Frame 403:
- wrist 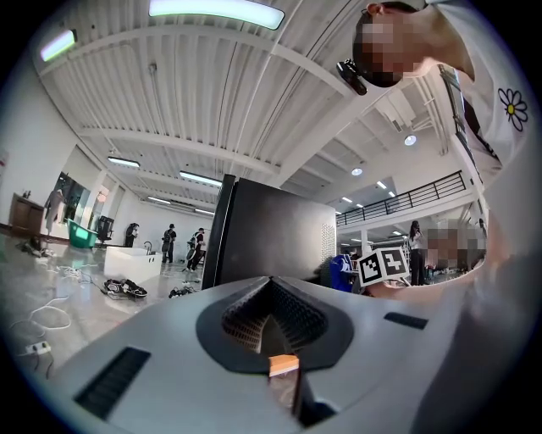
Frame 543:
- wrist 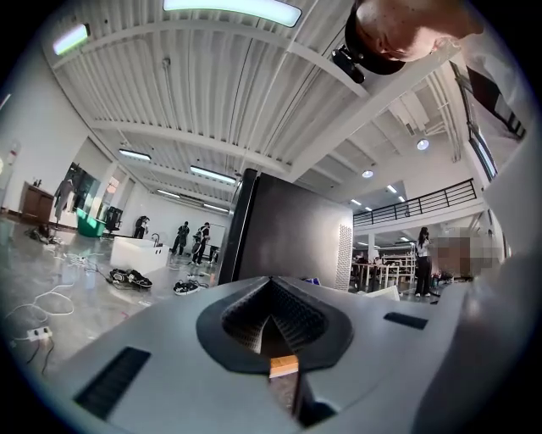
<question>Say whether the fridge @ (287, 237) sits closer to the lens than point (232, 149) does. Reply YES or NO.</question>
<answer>YES.</answer>
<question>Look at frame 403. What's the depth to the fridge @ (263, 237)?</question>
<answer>31.8 cm.</answer>
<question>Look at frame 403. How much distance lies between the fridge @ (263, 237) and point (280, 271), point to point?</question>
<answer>9.9 cm.</answer>
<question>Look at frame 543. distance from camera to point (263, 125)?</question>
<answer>185.7 cm.</answer>
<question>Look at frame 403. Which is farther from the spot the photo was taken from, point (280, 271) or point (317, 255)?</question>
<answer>Point (317, 255).</answer>
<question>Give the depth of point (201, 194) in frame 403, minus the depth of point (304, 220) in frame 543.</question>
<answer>400.0 cm.</answer>
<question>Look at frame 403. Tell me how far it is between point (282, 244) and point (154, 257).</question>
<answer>376.8 cm.</answer>
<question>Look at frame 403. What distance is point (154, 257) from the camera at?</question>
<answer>248.9 cm.</answer>
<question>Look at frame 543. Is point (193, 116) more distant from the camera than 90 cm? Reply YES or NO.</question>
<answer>YES.</answer>
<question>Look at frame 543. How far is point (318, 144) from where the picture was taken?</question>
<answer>184.4 cm.</answer>
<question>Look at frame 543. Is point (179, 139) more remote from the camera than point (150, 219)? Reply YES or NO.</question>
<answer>NO.</answer>
